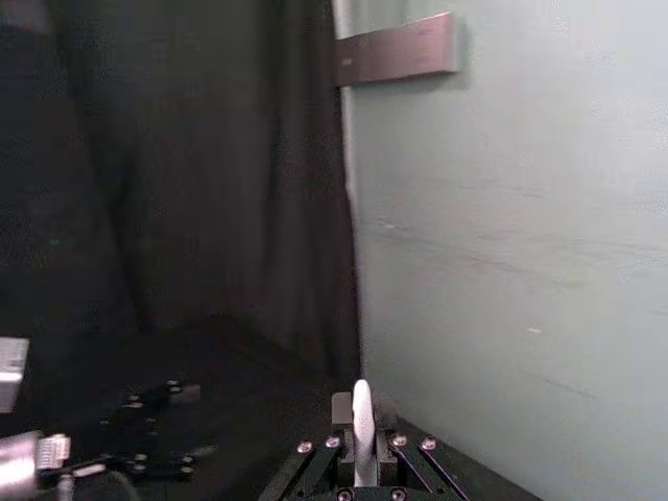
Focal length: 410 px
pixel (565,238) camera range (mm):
651
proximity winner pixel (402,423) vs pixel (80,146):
pixel (402,423)
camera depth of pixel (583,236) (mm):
631
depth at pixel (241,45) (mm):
797
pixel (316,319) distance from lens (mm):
1019
